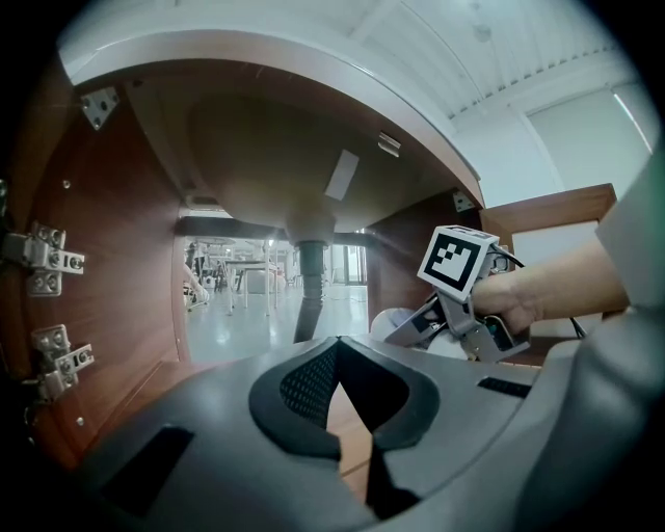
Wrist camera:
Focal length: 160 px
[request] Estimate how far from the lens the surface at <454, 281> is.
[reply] 13.5 centimetres
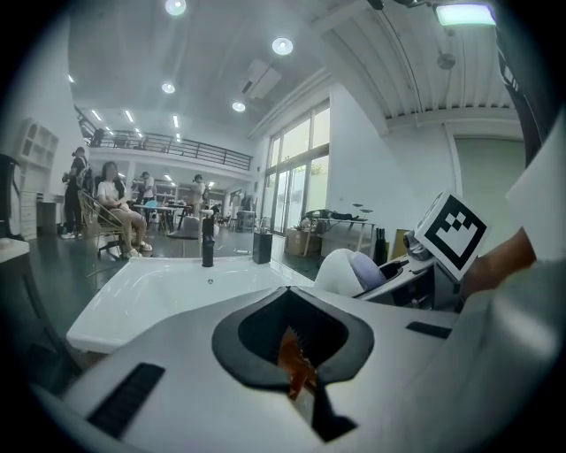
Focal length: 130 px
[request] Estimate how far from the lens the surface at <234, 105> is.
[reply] 395.9 centimetres
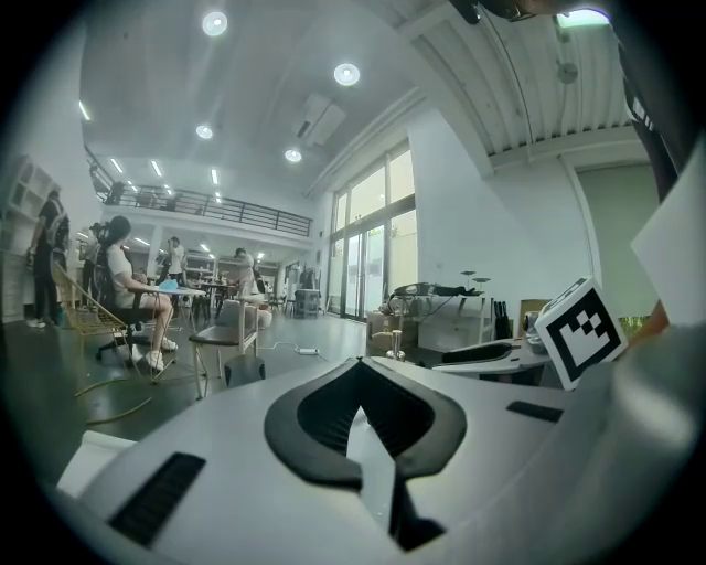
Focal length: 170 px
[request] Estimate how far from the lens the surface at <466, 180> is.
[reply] 201.0 centimetres
